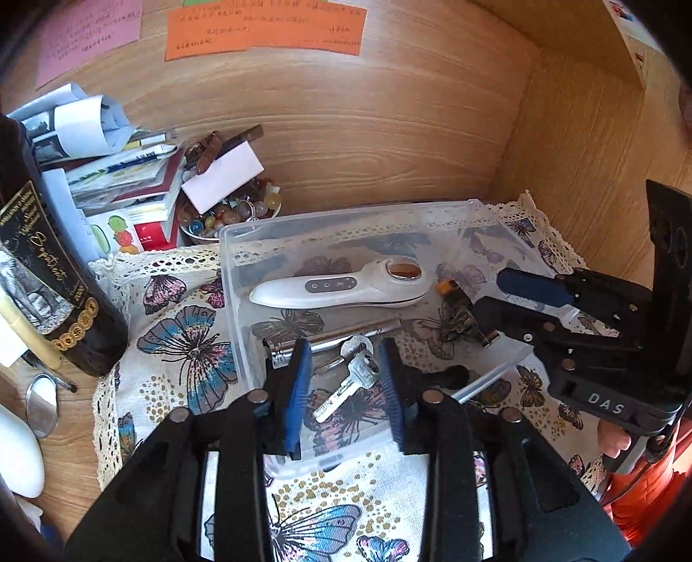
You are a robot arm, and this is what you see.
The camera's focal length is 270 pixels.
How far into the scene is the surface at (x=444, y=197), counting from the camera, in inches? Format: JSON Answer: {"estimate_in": 16.9}
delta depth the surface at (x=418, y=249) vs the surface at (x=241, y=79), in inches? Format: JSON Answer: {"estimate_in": 4.0}
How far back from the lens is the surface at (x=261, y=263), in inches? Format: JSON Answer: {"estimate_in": 9.5}
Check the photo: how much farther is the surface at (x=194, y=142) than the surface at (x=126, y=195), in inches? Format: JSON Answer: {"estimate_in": 3.4}
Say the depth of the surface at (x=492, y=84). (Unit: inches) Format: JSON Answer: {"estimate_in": 11.1}
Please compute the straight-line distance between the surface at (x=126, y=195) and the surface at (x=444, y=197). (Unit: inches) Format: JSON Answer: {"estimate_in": 17.7}
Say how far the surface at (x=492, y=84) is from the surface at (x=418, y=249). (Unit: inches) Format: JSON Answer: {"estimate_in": 12.0}
